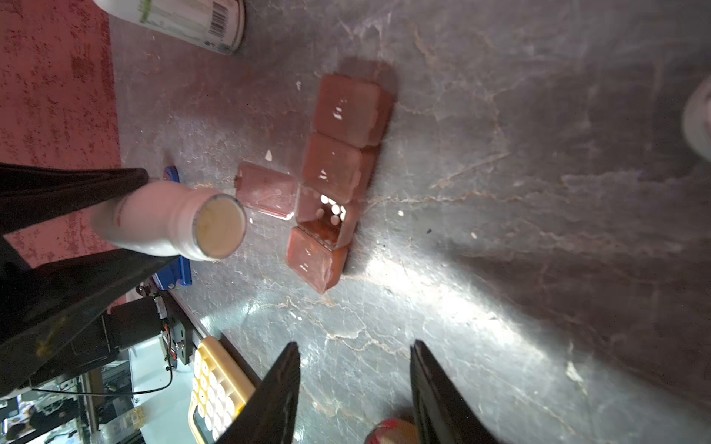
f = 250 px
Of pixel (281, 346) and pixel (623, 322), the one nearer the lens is pixel (623, 322).
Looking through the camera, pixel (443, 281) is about thirteen centimetres away.
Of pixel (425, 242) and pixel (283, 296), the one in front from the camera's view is pixel (425, 242).
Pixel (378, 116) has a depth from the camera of twelve centimetres.
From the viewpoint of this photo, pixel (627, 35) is eight centimetres away.
